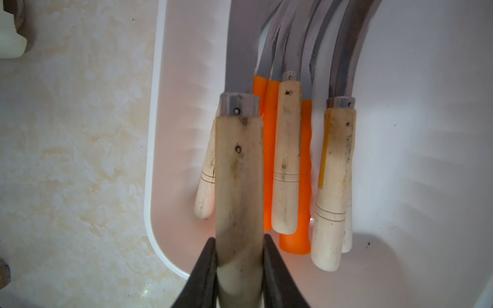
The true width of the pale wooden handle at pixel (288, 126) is 2.2 centimeters.
